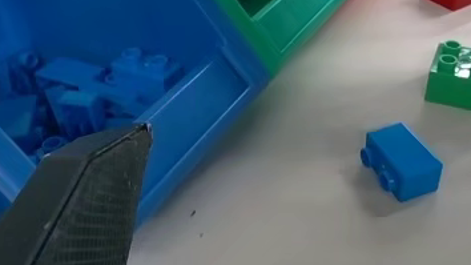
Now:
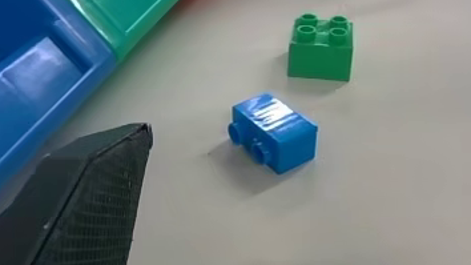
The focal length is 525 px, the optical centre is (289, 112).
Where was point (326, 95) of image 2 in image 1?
[460, 125]
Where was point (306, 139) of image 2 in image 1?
[429, 173]
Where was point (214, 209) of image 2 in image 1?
[339, 225]
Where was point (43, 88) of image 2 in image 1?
[211, 103]
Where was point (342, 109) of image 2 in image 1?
out of view
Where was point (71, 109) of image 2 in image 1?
[230, 123]
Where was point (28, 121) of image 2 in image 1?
[197, 134]
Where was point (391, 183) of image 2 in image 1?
out of view
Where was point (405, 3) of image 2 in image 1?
out of view
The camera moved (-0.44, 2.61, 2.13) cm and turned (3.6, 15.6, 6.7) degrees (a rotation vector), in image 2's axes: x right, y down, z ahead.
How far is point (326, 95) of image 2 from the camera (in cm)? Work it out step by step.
Match in image 1: (460, 125)
Lens distortion: small
Without the rotation = (460, 125) rotated by (-3.6, -15.6, -6.7) degrees = (314, 146)
Shift in y = 146 - 95 = 51 px
Pixels from centre = 146 - 112 = 34 px
Depth = (focal length * move down - pixels from centre * move ahead) / shift = (525 * 2.61 - 34 * 2.13) / 51 = (1370.25 - 72.42) / 51 = 1297.83 / 51 = 25.4 cm
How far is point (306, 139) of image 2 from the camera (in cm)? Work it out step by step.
Match in image 1: (429, 173)
Lens distortion: small
Without the rotation = (429, 173) rotated by (-3.6, -15.6, -6.7) degrees = (292, 196)
Shift in y = 196 - 139 = 57 px
Pixels from centre = 196 - 112 = 84 px
Depth = (focal length * move down - pixels from centre * move ahead) / shift = (525 * 2.61 - 84 * 2.13) / 57 = (1370.25 - 178.92) / 57 = 1191.33 / 57 = 20.9 cm
